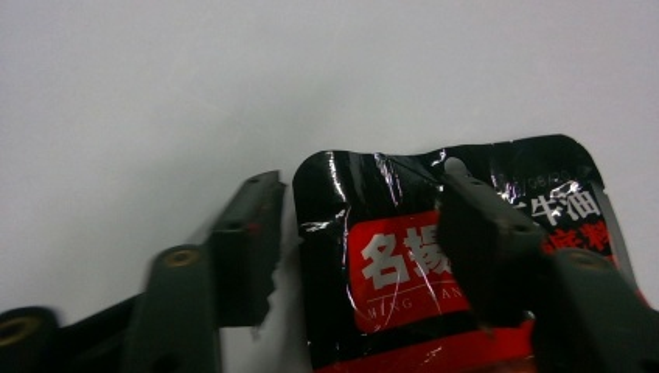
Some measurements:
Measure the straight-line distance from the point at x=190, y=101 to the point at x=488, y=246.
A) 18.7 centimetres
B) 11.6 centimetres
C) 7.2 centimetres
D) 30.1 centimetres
B) 11.6 centimetres
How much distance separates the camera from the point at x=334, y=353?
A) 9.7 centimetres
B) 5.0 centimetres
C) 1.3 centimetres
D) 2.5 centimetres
A) 9.7 centimetres
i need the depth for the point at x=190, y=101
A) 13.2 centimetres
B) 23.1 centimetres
A) 13.2 centimetres
